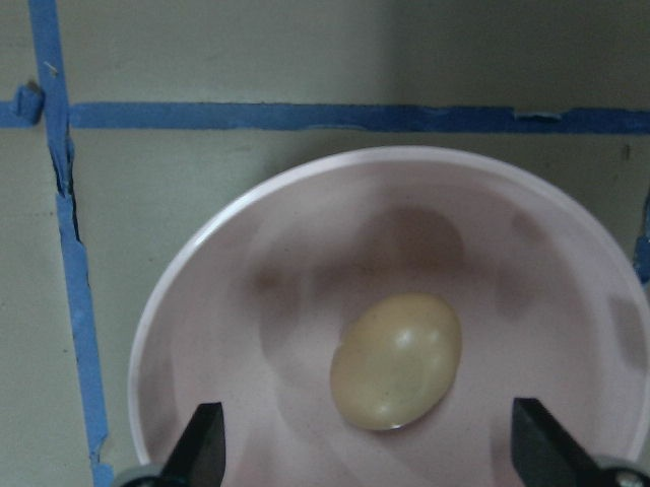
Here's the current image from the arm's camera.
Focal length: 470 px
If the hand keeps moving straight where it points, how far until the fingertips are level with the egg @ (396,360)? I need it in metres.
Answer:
0.007 metres
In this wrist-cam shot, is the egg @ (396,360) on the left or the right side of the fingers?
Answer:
right
